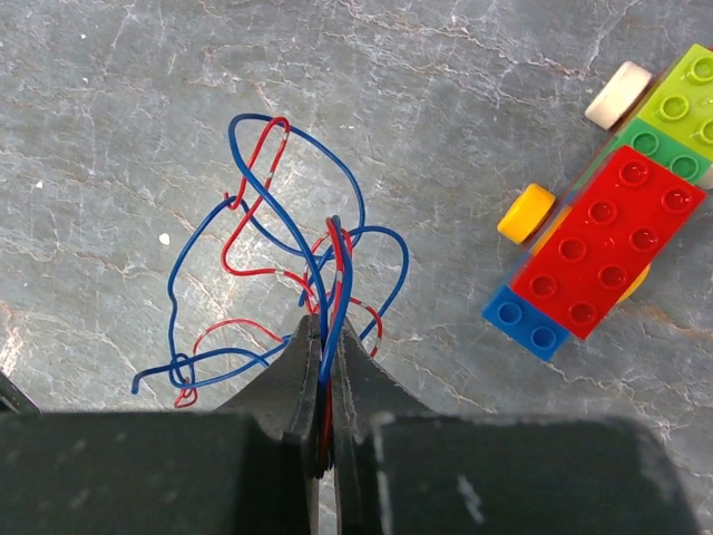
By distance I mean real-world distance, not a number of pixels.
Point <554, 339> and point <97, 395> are 271 mm apart.
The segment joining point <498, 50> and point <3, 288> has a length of 337 mm.
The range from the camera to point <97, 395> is 299 mm.
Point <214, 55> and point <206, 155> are 57 mm apart.
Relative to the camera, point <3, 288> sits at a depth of 310 mm.
